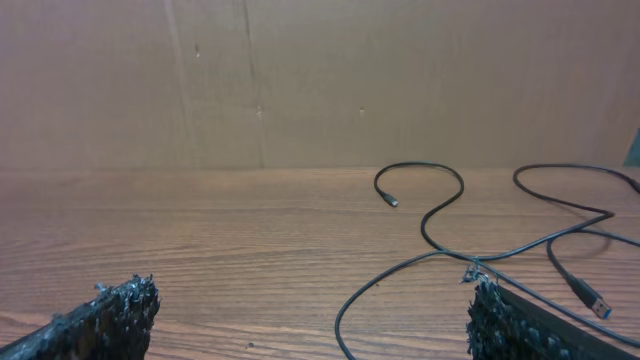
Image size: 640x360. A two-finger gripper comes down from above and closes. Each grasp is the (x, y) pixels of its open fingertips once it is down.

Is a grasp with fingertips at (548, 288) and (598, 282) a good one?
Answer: Yes

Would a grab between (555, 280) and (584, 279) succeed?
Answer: Yes

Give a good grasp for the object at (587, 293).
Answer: [[551, 289], [609, 291]]

